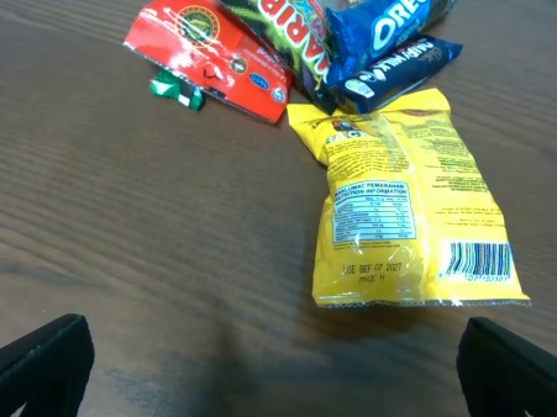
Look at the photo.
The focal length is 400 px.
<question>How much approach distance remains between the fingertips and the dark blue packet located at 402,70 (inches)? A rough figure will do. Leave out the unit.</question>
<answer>9</answer>
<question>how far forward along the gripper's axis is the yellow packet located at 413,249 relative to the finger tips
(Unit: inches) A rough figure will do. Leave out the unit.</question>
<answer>4</answer>
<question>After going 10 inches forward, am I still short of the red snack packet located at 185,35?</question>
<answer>Nope</answer>
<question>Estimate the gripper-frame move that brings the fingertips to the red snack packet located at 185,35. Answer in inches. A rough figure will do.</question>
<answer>2 to the left, then 2 up, then 8 forward</answer>
